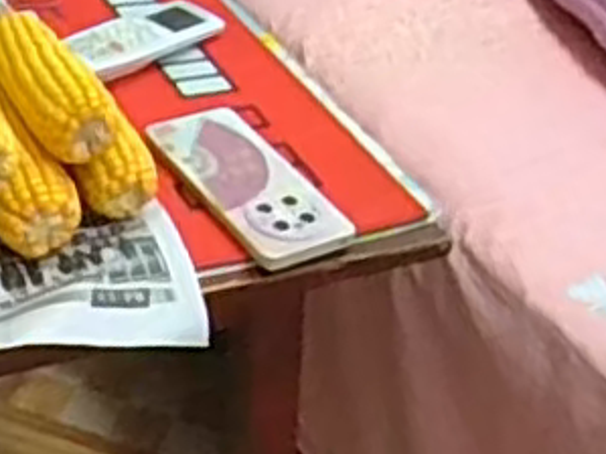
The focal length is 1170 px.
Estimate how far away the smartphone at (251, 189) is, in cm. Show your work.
Edges: (178, 117), (319, 258)
Real size across the line of sight ≈ 13.7 cm
Size in pixels = √((319 - 178)² + (258 - 117)²) = 199 px
Depth = focal length × real size / size in pixels = 1170 × 13.7 / 199 = 80.5 cm
